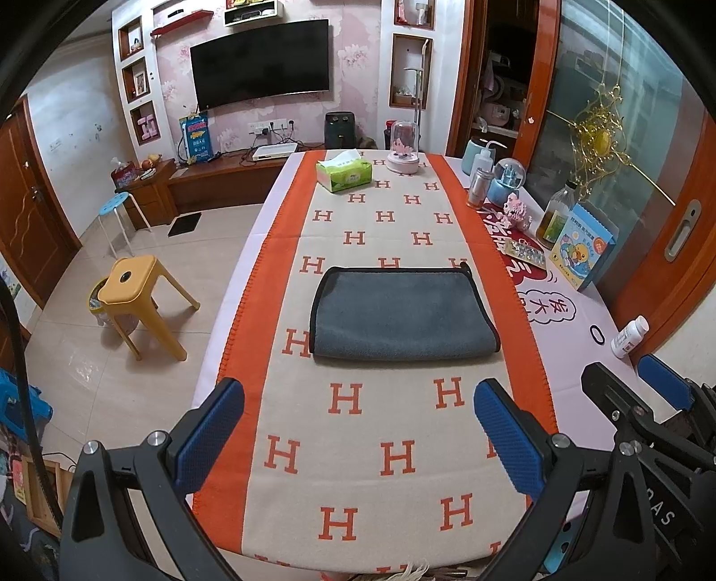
Q: how far away is the grey towel from the camera in this shot
I need it in inches. Leave out the unit.
A: 17.6
Q: Judging from the image, how far is the green tissue box seen at (345,174) from pixel (526,303) in inches? Leave out the unit.
A: 21.6
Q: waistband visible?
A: No.
